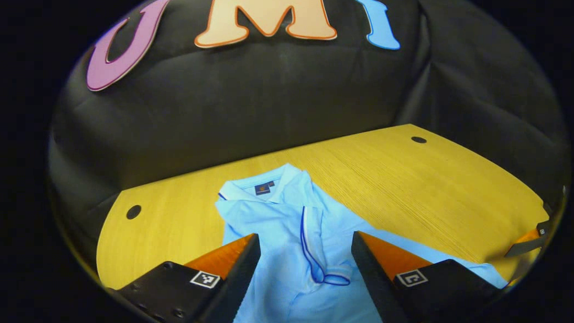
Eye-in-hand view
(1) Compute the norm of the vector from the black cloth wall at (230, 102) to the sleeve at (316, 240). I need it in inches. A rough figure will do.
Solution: roughly 13 in
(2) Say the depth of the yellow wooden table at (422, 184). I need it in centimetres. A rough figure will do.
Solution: roughly 25 cm
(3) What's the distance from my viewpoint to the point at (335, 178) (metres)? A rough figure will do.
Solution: roughly 0.31 m
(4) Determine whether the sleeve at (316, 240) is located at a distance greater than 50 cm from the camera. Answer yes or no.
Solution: no
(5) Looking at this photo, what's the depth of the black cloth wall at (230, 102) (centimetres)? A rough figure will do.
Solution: roughly 35 cm
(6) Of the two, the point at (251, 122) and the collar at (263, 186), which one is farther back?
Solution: the point at (251, 122)
